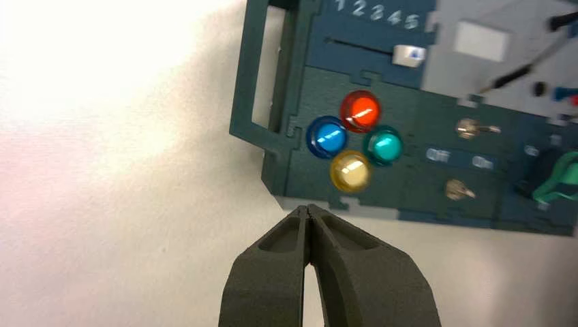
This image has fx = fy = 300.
In camera coordinates, the yellow button has a depth of 23.9 centimetres.
To fit around the yellow button, the fingers should spread 3.3 centimetres.
